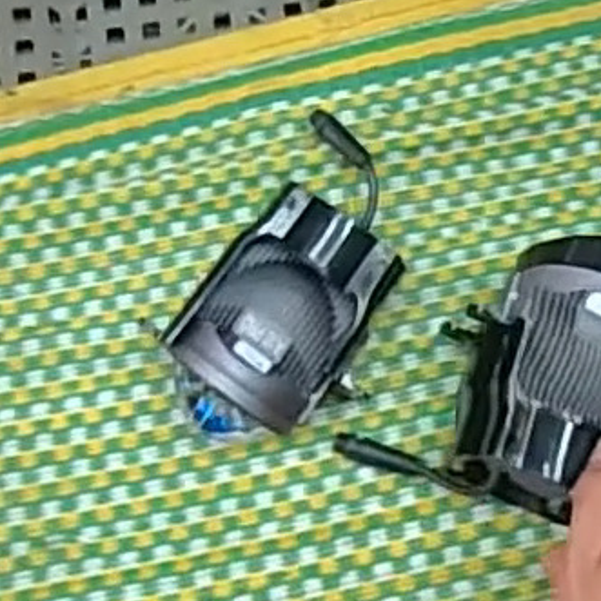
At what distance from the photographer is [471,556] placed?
0.599 m

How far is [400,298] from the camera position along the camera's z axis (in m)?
0.624

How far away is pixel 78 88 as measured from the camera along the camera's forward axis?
25.16 inches

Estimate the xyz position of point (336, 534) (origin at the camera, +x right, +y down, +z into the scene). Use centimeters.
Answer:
(1.8, 12.2, 59.8)

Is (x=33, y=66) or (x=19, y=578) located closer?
(x=19, y=578)

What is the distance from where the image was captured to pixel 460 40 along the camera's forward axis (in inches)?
25.84

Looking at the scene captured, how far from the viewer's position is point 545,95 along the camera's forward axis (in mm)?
647

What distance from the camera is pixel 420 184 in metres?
0.637

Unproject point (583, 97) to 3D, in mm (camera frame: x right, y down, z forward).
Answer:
(167, -121, 644)

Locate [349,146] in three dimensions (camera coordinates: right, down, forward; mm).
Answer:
(28, -88, 609)

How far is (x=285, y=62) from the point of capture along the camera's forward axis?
646 millimetres

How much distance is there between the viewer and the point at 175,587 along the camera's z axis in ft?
1.937

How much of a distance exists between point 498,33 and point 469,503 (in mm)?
277

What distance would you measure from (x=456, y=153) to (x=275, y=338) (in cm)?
17.5

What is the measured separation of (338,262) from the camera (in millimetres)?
552

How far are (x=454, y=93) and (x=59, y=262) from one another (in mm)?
257

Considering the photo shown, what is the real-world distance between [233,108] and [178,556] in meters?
0.255

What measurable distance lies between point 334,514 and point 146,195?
8.01 inches

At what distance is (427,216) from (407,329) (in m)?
0.067
